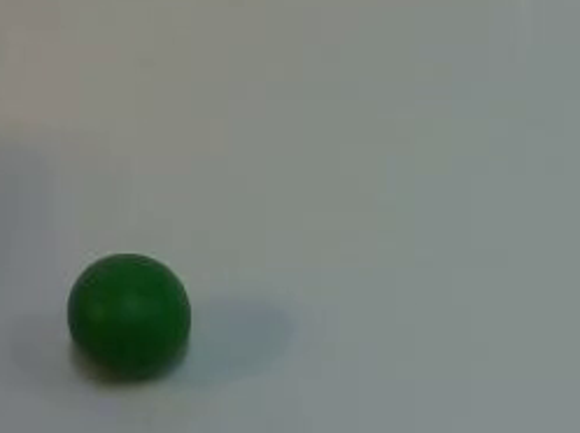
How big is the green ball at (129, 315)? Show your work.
True size ≈ 4.4 cm
Edges: (129, 254), (129, 378)
Size in pixels = 378 - 254 = 124 px
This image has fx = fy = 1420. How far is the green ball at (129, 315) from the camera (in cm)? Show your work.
Distance from the camera = focal length · true size / size in pixels = 1420 · 4.4 / 124 = 50.4 cm
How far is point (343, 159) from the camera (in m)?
0.605
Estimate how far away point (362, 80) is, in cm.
64.1
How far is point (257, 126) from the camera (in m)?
0.621
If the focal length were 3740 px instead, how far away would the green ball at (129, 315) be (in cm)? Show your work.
Distance from the camera = focal length · true size / size in pixels = 3740 · 4.4 / 124 = 132.7 cm
